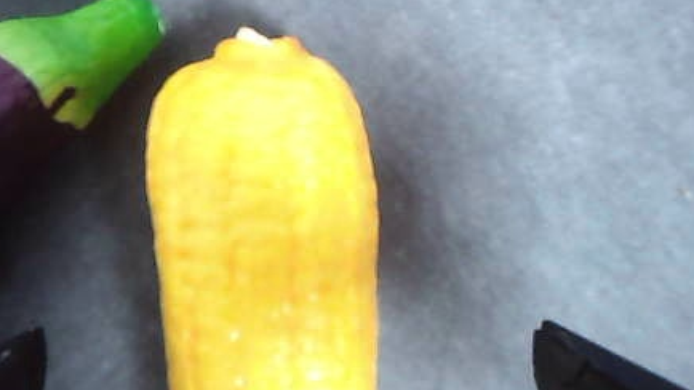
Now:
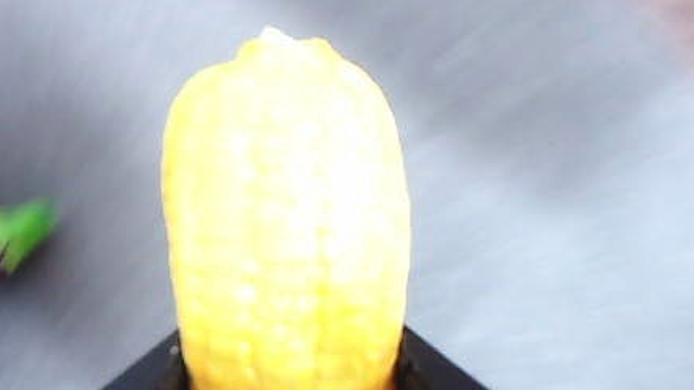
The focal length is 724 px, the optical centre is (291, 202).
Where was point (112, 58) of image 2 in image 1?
out of view
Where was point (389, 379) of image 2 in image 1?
moved
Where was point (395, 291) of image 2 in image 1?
moved
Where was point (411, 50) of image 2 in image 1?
out of view
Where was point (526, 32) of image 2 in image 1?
out of view
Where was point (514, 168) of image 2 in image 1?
out of view
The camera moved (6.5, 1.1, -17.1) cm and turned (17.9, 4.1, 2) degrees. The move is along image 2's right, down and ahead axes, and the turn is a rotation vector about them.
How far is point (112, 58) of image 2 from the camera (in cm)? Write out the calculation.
In image 1: out of view, so can't triangulate
Depth by eye ~ 35.5 cm
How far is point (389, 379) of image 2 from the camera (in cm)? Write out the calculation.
In image 1: it moved, so can't triangulate
Depth by eye ~ 13.0 cm
